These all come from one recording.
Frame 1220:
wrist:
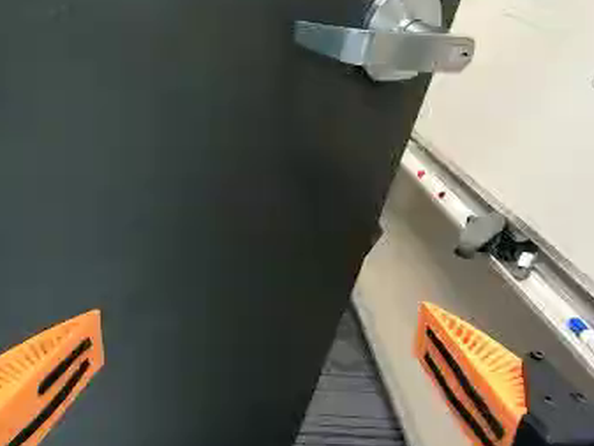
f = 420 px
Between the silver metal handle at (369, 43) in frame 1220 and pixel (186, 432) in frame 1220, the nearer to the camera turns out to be the silver metal handle at (369, 43) in frame 1220.
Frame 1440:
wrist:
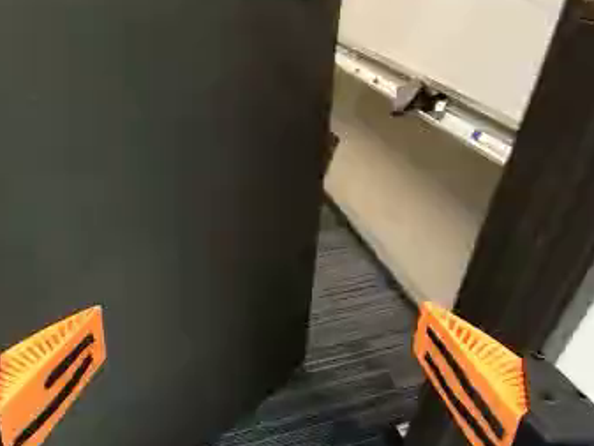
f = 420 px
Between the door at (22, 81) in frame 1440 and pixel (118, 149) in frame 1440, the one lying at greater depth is pixel (118, 149) in frame 1440.
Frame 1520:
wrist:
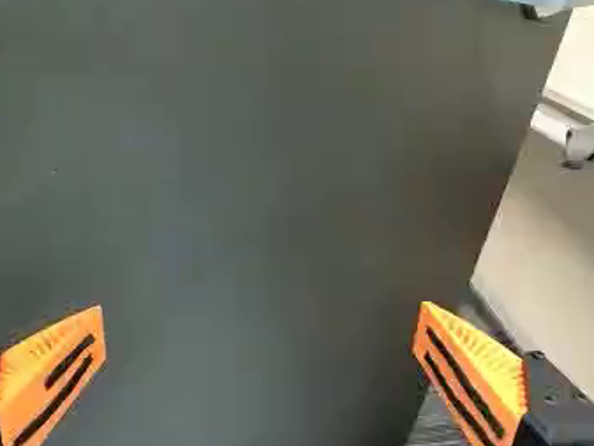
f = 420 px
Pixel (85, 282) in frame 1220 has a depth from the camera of 31.1 cm.
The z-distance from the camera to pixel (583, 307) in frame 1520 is 110.4 cm.
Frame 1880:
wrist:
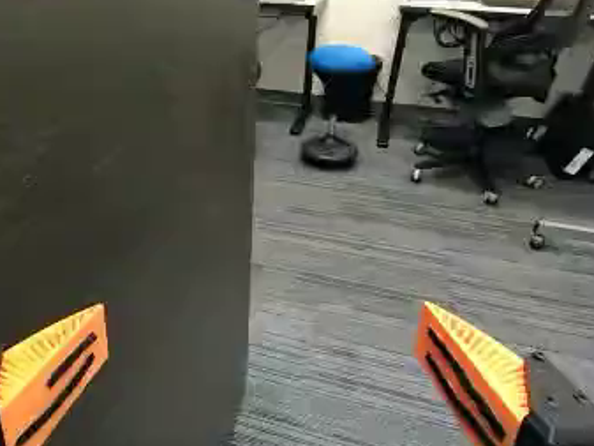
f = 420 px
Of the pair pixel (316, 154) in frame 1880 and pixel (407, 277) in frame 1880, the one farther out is pixel (316, 154) in frame 1880.
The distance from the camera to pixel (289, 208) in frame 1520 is 37.6 cm.
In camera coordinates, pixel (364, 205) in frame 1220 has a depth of 45.5 cm.
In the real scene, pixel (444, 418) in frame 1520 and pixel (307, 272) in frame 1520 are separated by 89.7 cm, point to point.
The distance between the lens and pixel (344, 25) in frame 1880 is 281.4 cm.
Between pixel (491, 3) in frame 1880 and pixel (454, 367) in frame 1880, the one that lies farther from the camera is pixel (491, 3) in frame 1880.
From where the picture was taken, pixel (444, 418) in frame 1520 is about 112.5 cm away.
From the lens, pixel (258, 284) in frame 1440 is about 86.6 cm away.
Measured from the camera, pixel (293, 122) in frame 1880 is 291.6 cm away.
